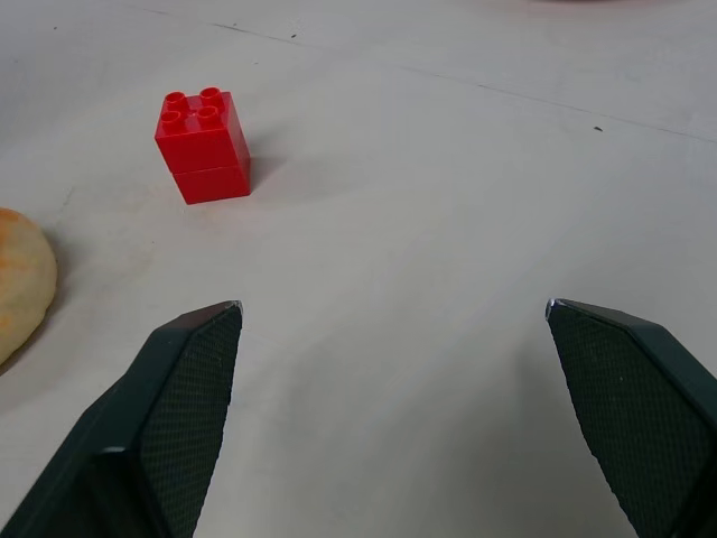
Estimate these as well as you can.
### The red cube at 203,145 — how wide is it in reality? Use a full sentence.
The width across the red cube at 203,145 works out to 36 millimeters.

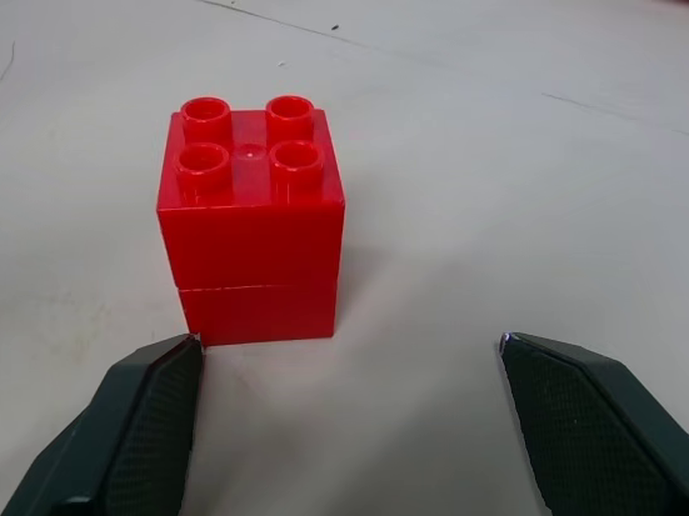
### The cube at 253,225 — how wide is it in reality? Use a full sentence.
The width across the cube at 253,225 works out to 31 millimeters.

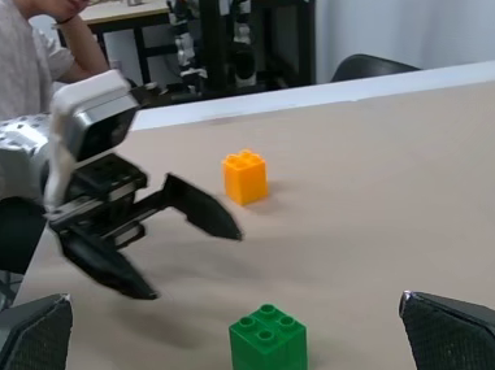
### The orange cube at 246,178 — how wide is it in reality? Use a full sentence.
The width across the orange cube at 246,178 works out to 42 millimeters.

